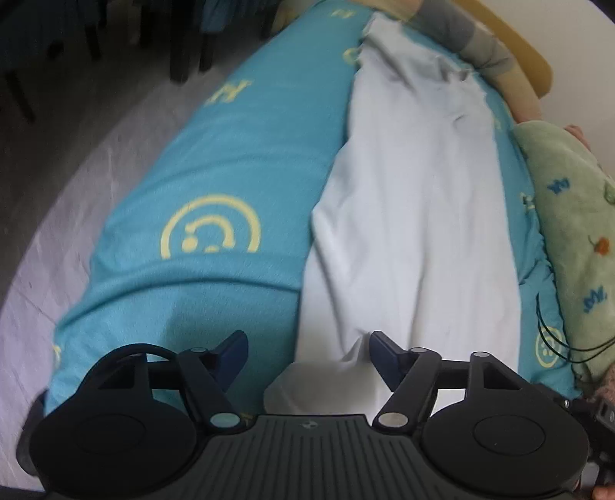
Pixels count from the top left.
Q: What's the additional depth of the point at (477, 313) compared with the point at (331, 290)?
A: It's 4.9 cm deeper.
Q: am i right that the point at (511, 101) is further from camera than the point at (448, 84)
A: yes
Q: Of the point at (163, 195) and the point at (463, 119), which sits deeper in the scene?
A: the point at (463, 119)
Q: What depth does the camera see the point at (206, 149) at?
A: 23.8 cm, roughly.
